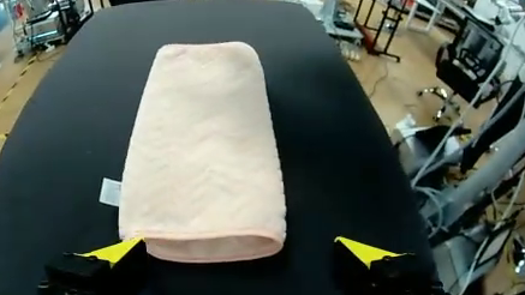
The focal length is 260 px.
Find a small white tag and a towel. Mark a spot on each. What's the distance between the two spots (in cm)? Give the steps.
Small white tag: pixel (112, 187), depth ≈ 26.4 cm
Towel: pixel (203, 191), depth ≈ 25.2 cm
Difference across the image ≈ 10.9 cm
Depth difference = 26.4 - 25.2 = 1.2 cm
Distance = sqrt(difference across the image^2 + depth difference^2) = sqrt(10.9^2 + 1.2^2) = 11.0 cm
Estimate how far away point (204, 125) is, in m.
0.308
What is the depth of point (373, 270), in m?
0.069
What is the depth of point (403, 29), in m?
2.561
